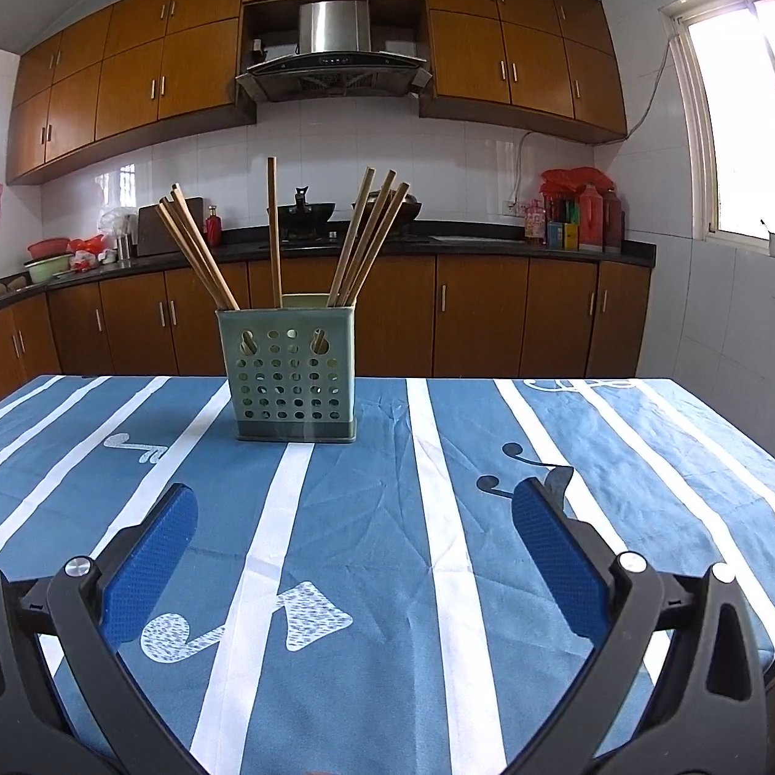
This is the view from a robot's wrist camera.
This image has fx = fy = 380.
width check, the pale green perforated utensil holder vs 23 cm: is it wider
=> no
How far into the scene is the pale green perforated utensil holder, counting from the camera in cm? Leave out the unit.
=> 36.6
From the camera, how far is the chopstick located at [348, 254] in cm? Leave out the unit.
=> 30.1
